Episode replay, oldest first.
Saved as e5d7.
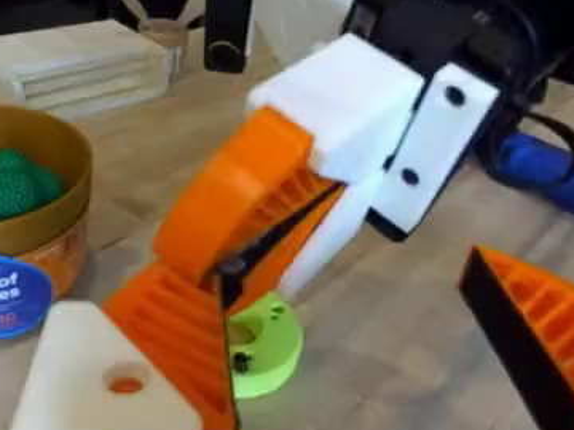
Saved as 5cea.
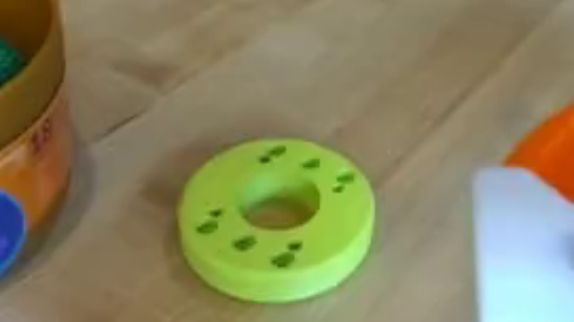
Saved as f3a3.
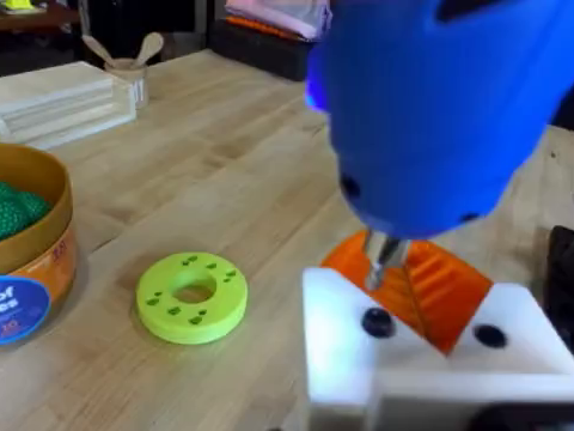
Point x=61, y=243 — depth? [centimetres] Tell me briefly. Approximately 30.4 cm.
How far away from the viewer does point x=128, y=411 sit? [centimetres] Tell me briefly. Approximately 28.4 cm.
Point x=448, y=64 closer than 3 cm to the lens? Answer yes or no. no
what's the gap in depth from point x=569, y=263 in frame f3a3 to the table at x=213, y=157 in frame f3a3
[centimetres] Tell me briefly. Looks like 14.9 cm.
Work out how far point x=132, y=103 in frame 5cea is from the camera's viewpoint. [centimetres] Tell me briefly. Somewhere near 45.0 cm.
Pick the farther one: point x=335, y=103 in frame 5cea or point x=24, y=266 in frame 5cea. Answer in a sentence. Point x=335, y=103 in frame 5cea lies farther out.
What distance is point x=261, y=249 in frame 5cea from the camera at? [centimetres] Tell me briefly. Estimated at 34.6 cm.
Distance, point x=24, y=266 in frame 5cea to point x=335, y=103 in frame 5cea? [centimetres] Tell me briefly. roughly 18.0 cm
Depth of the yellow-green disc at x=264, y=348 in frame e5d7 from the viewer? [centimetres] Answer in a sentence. The yellow-green disc at x=264, y=348 in frame e5d7 sits about 35.2 cm away.
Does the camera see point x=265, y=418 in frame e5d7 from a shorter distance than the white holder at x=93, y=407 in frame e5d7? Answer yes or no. no
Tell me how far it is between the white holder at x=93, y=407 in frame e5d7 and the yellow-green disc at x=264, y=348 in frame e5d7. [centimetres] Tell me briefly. ~25.9 cm
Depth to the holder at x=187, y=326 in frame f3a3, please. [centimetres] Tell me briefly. Roughly 32.2 cm.
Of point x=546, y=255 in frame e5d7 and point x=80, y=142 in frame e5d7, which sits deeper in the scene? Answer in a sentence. I think point x=546, y=255 in frame e5d7.
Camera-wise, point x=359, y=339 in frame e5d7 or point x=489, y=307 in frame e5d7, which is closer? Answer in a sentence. I'd say point x=489, y=307 in frame e5d7.
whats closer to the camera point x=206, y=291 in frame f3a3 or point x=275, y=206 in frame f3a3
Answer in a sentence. Point x=206, y=291 in frame f3a3 is closest.
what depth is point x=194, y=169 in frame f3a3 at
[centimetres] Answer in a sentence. That's 53.9 cm.
